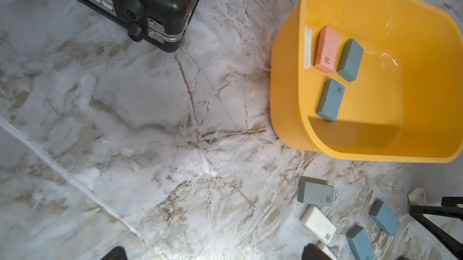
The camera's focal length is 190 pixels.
In the pointing direction, the distance still to close between the jaws and the black case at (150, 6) is 9.9 cm.
In the pointing direction, the distance still to close between the jaws and the white eraser at (314, 219) is 10.0 cm.
In the pointing direction, the distance still to close between the jaws and the yellow box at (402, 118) is 19.7 cm.
In end-effector coordinates, the vertical delta from the gripper's pointing axis to the black case is 11.3 cm up.
To reach the black case, the hand has to go left.
To line the gripper up with the yellow box, it should move 27.1 cm right and 0.4 cm up.
Measured left/right from the fingertips, the white eraser at (314, 219) sits 11.9 cm right.
